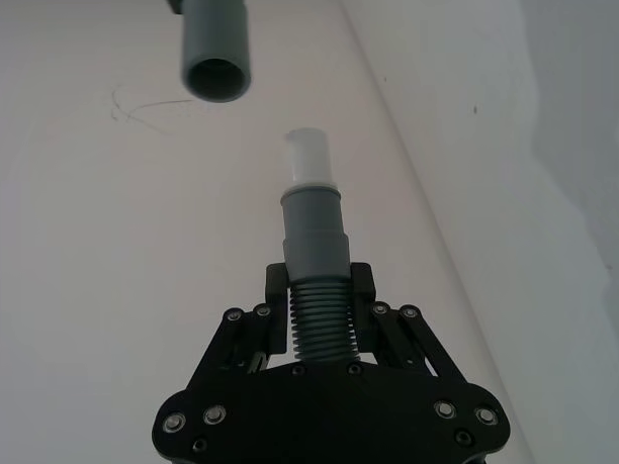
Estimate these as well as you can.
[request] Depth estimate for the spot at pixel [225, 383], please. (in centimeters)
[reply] About 10.7 centimeters.
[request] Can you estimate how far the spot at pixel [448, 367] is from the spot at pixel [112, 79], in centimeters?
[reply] roughly 59.9 centimeters
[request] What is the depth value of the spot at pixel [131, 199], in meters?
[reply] 0.494 meters or so.
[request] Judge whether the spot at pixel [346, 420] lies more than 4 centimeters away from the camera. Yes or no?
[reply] Yes.
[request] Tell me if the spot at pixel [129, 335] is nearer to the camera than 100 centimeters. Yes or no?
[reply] Yes.
